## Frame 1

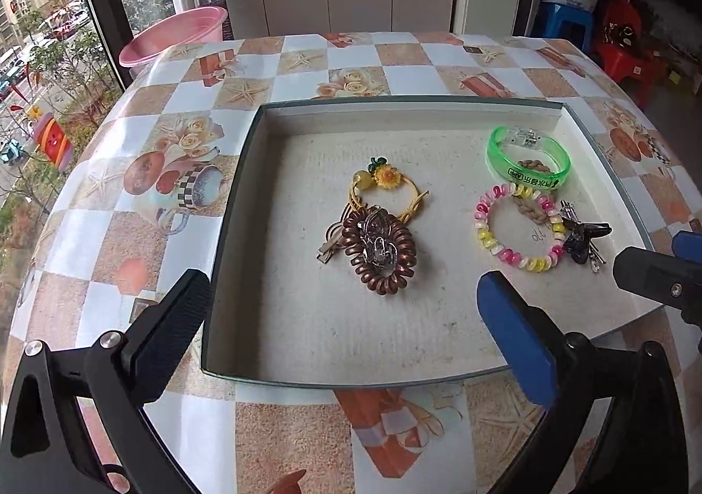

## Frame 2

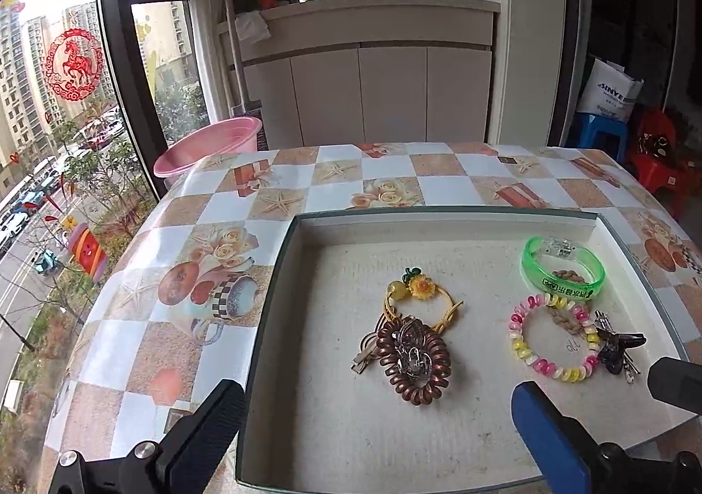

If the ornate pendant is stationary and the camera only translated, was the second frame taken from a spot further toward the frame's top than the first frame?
yes

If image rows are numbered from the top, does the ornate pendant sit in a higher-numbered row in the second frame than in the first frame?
yes

